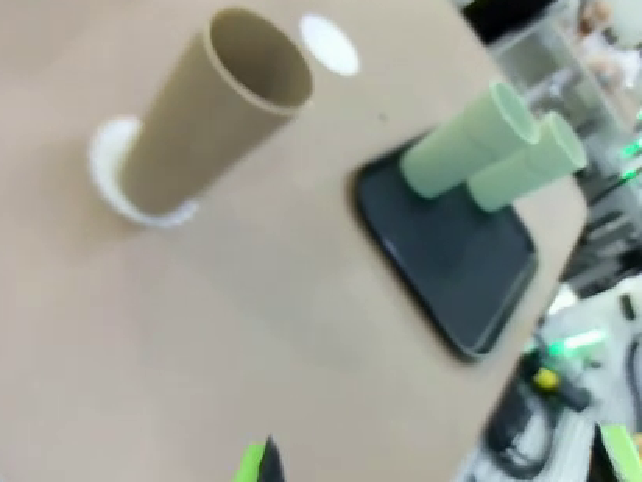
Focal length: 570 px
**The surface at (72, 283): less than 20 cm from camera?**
Nope

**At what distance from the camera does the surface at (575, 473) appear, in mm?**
Roughly 915 mm from the viewpoint.

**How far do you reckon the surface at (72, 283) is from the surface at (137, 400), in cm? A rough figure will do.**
Around 9 cm.

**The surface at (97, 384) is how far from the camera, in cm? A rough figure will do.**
Looks like 35 cm.

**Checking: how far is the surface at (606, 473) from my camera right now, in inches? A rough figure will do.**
It's roughly 5 in from the lens.

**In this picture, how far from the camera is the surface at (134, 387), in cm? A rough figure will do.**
That's 37 cm.

